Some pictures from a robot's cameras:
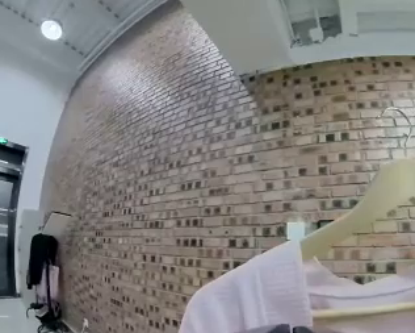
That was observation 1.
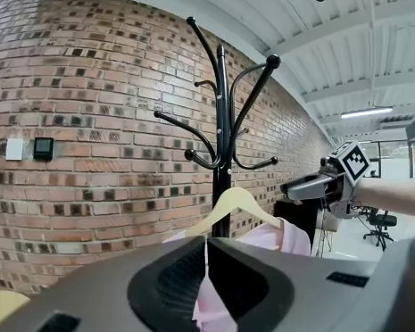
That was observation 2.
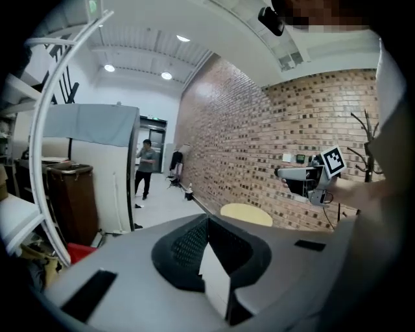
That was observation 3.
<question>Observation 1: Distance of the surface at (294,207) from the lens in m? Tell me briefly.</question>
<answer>Roughly 0.96 m from the viewpoint.</answer>
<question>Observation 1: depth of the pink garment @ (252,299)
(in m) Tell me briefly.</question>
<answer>0.15 m, roughly.</answer>
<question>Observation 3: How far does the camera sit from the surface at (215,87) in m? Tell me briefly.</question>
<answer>Roughly 2.51 m.</answer>
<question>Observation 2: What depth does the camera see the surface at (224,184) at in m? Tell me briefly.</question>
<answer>It's roughly 0.35 m from the lens.</answer>
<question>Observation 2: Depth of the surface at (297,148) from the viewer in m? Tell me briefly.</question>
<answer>Its depth is about 1.84 m.</answer>
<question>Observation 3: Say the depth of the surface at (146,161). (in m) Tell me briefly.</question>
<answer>It's roughly 2.28 m from the lens.</answer>
